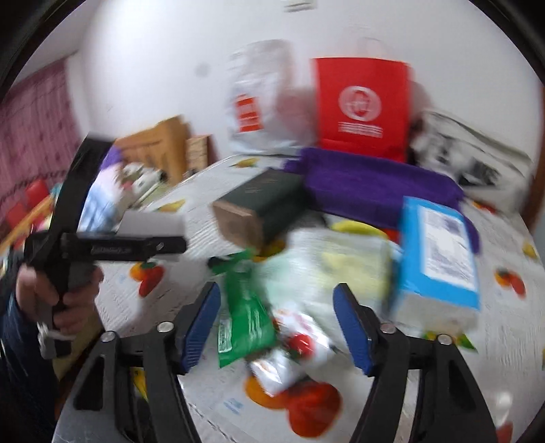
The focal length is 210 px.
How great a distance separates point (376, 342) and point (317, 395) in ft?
0.371

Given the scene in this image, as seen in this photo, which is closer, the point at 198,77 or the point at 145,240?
the point at 145,240

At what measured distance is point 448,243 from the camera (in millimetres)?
168

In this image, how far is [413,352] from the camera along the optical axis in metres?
0.061

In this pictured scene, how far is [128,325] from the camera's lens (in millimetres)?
188

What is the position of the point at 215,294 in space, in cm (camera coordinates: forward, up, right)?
(10.6, -3.4, -3.3)

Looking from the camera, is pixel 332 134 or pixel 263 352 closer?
pixel 263 352

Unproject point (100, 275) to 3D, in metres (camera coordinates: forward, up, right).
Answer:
(0.155, -0.045, -0.180)

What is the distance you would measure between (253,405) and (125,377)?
0.407 ft

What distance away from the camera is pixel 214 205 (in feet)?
0.881

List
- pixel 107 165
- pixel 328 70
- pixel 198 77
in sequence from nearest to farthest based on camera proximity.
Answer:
pixel 328 70, pixel 198 77, pixel 107 165

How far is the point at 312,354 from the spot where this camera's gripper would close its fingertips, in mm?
59

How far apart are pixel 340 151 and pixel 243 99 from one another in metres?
0.286

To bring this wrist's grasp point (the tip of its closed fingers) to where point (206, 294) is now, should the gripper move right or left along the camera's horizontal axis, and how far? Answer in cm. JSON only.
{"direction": "left", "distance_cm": 3.6}

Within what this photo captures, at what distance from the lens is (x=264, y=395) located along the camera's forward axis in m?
0.135

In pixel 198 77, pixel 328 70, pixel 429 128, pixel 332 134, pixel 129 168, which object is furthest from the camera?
pixel 129 168

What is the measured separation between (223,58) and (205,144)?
0.398 metres

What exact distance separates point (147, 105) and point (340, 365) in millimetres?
1470

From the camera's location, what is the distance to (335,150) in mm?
455

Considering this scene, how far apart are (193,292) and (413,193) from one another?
0.413 meters

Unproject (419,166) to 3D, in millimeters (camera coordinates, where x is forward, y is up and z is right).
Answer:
(422, 165, 360)

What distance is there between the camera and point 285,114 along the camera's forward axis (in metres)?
0.461

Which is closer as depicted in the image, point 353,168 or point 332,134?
point 353,168

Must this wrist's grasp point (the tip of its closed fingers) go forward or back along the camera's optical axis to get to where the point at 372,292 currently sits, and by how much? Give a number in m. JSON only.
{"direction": "forward", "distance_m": 0.023}

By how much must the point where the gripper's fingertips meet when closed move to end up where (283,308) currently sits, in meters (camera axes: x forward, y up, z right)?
(0.037, -0.027, 0.004)

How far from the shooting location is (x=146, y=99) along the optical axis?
917 mm

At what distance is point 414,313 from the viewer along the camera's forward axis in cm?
15.1
